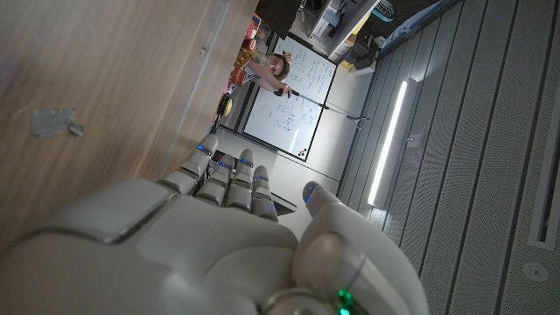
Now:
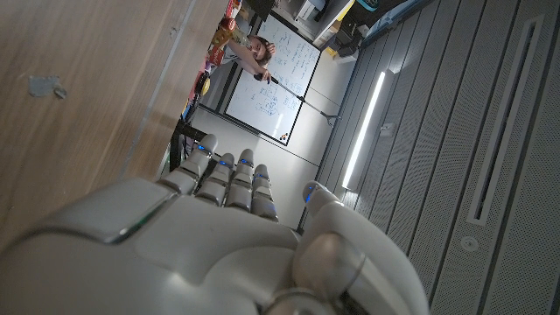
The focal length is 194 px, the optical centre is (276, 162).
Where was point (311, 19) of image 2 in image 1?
[326, 35]
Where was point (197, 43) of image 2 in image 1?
[223, 63]
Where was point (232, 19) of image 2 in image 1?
[252, 39]
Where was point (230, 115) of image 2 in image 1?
[248, 134]
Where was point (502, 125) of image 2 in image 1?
out of view
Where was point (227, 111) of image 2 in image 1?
[245, 129]
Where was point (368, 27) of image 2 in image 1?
[385, 38]
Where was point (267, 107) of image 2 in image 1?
[284, 123]
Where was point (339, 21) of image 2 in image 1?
[355, 34]
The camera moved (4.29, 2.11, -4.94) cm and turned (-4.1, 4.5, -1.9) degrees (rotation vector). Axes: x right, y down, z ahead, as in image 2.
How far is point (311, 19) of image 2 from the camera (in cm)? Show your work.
Same point in image 1: (326, 35)
Lens distortion: small, but non-square pixels can throw off triangulation
Depth by eye ≈ 244.2 cm
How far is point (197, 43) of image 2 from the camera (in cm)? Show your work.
Same point in image 1: (223, 63)
Lens distortion: small, but non-square pixels can throw off triangulation
Depth by eye ≈ 48.1 cm
